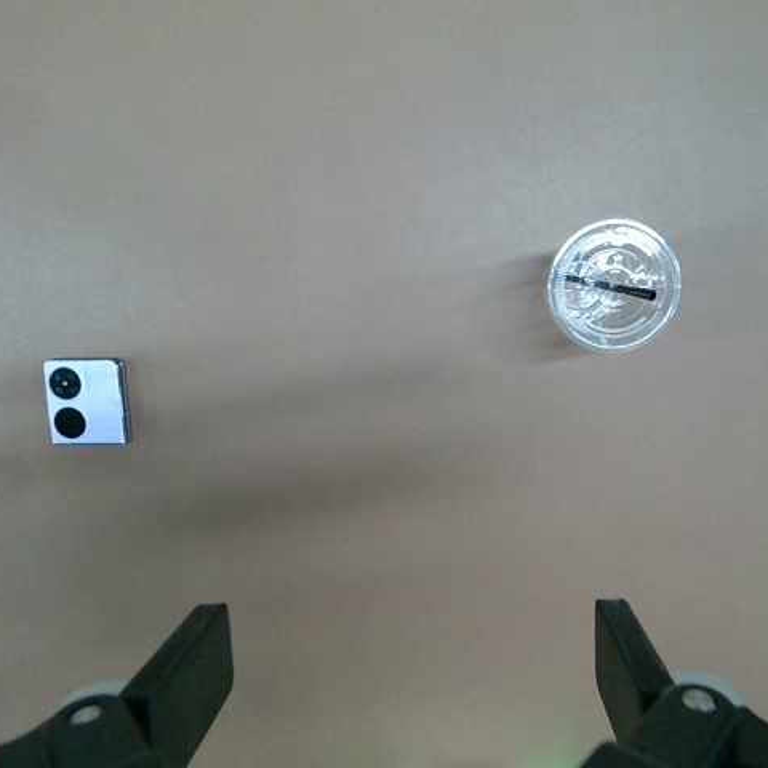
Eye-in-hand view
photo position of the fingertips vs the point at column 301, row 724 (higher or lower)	Higher.
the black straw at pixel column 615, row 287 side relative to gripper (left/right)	Right.
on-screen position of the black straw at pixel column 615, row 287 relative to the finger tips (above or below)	Above.
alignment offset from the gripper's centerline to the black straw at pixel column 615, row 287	Right by 5.2 inches / up by 3.9 inches.
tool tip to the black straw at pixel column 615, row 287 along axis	12.0 inches.
